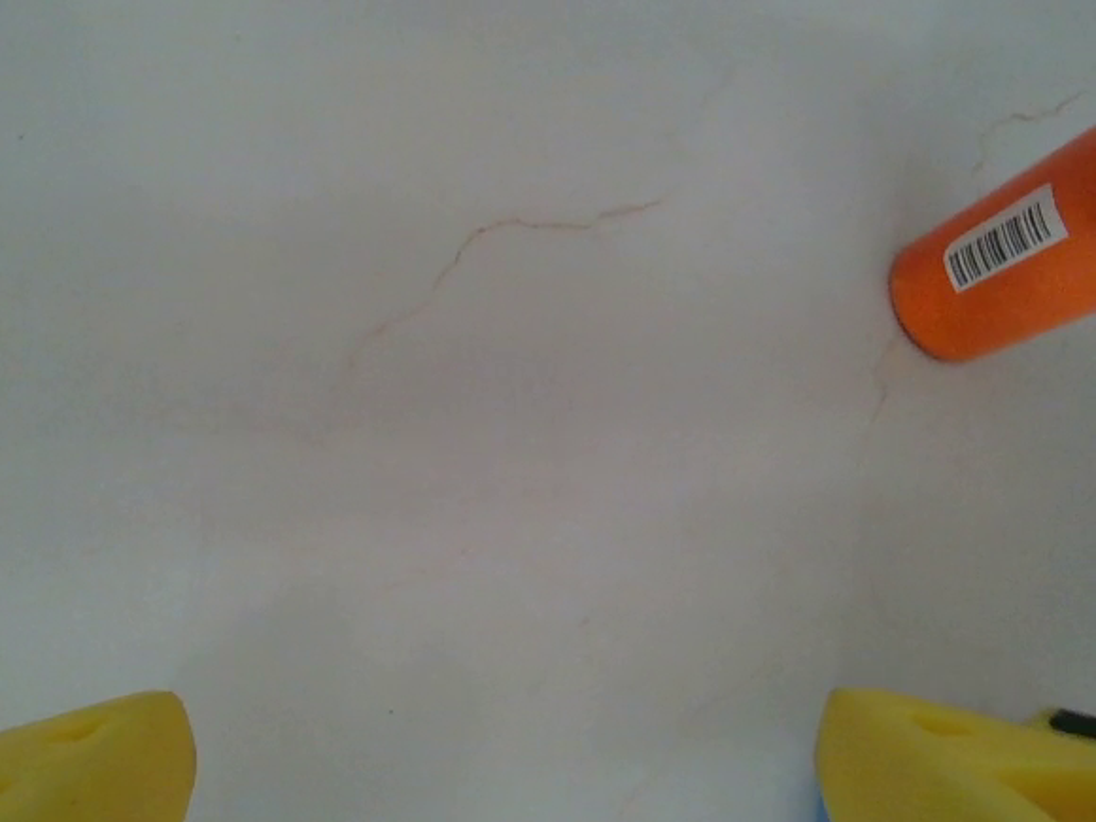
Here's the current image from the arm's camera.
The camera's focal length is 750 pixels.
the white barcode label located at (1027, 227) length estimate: 0.036 m
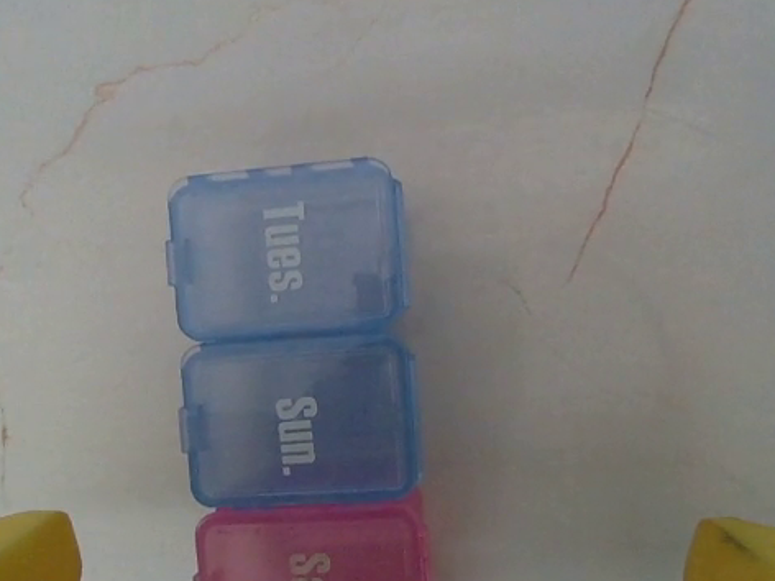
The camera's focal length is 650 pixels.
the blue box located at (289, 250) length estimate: 0.039 m
